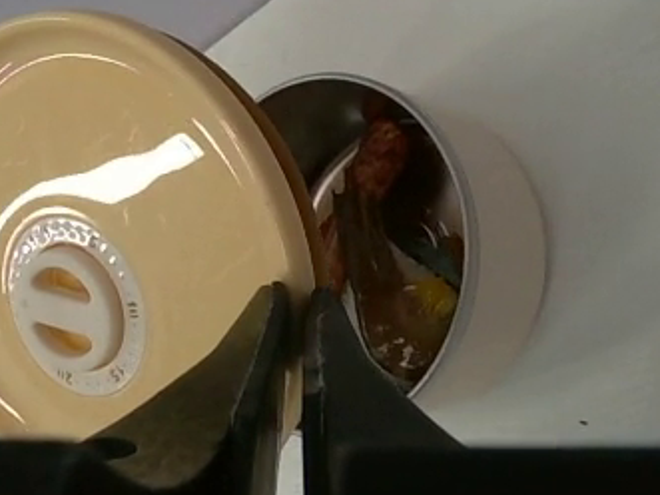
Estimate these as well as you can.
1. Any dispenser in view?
No.
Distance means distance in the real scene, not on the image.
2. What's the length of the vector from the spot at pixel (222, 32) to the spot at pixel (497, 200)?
19cm.
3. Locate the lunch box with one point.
(503, 246)
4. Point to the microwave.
I can't tell, because I don't see any microwave.
